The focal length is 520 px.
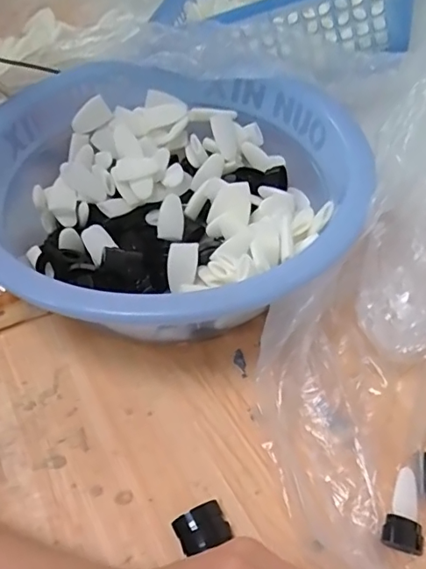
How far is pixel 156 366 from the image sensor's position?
1.423ft

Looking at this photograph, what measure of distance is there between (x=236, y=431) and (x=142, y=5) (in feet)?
2.062

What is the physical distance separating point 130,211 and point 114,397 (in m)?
0.206

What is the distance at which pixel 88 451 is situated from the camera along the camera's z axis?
385 millimetres

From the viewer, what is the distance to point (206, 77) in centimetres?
54.2

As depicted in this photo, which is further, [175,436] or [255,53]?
[255,53]

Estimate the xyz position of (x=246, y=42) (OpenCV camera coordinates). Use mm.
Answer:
(35, -248, 555)

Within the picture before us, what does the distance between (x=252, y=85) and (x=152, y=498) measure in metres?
0.419

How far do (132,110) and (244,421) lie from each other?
0.358 metres

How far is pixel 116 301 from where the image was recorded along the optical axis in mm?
340

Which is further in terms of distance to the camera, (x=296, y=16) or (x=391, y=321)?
(x=296, y=16)

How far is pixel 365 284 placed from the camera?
1.394ft

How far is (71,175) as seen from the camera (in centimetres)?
52.4

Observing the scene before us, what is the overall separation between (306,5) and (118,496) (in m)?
0.481

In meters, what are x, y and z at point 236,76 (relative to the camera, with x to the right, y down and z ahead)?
(0.023, -0.209, 0.543)

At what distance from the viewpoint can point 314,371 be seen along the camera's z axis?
397 mm

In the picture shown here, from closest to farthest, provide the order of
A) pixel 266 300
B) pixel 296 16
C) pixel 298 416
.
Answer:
pixel 266 300
pixel 298 416
pixel 296 16

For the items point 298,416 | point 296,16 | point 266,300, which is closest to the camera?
point 266,300

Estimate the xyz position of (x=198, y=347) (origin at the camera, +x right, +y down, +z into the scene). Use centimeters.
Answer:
(-1.3, 5.6, 44.6)

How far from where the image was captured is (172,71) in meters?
0.545

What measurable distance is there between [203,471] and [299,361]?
0.111m

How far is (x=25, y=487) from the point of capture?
14.31 inches
